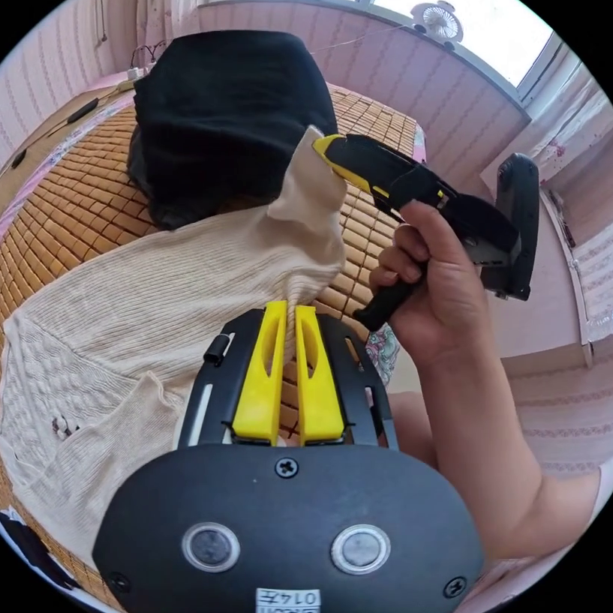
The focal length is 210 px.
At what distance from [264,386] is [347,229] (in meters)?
0.260

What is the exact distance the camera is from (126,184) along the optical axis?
0.240m

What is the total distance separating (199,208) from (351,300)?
0.740ft

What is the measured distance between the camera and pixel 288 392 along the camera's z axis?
0.209 metres

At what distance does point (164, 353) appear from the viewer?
0.186 metres

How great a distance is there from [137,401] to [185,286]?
13.4 centimetres

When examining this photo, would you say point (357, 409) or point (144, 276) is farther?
point (144, 276)

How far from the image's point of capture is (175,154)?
172 mm

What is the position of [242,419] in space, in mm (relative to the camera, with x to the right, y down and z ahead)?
(-21, 37, 63)

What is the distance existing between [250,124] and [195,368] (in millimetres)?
282

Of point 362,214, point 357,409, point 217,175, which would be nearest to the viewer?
point 357,409

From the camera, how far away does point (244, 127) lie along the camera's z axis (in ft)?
0.614

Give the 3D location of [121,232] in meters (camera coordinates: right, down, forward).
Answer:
(-0.261, -0.103, 0.218)

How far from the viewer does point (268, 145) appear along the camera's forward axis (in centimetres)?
19.8

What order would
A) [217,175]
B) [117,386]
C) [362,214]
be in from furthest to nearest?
[362,214] > [217,175] > [117,386]

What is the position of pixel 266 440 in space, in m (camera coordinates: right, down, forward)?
(-0.012, 0.043, 0.060)

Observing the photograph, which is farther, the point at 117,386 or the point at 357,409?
the point at 117,386

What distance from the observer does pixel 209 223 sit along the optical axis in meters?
0.231

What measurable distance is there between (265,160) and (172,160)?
4.29 inches

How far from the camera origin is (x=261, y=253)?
242mm

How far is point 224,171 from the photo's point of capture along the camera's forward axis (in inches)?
8.24

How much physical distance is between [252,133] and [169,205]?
0.137 metres

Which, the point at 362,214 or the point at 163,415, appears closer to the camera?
the point at 163,415
